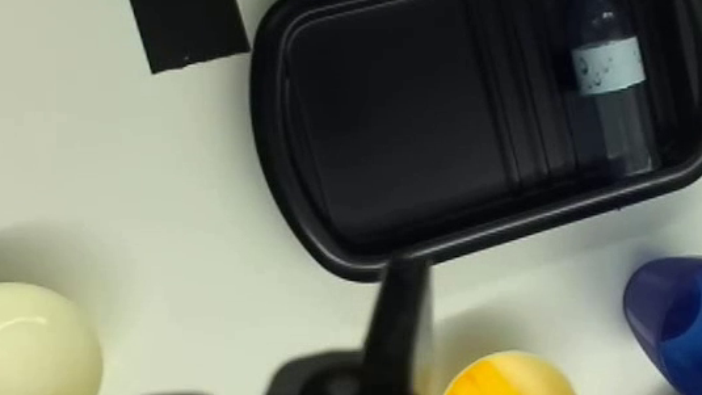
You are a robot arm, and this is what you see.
Distance of the black tray near (392, 112) from the lens? 516 mm
Can you tell how far pixel (690, 19) is from the camera? 504 mm
camera to the cream bowl near (7, 368) distance pls 502 mm
camera to pixel (550, 1) distance pls 517 mm
How far does the camera sit from pixel (240, 267)? 522 mm
